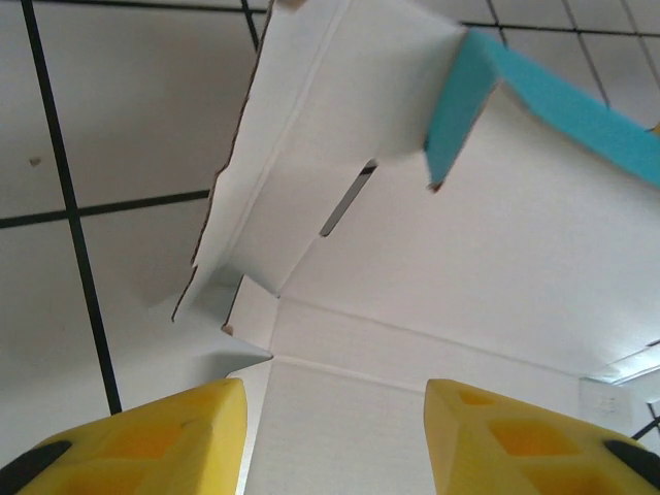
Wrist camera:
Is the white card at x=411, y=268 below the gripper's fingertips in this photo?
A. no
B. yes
A

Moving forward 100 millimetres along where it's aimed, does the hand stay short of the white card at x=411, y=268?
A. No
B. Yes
A

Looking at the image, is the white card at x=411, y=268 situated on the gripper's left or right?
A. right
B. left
A

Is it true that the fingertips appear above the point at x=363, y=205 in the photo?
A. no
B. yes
A

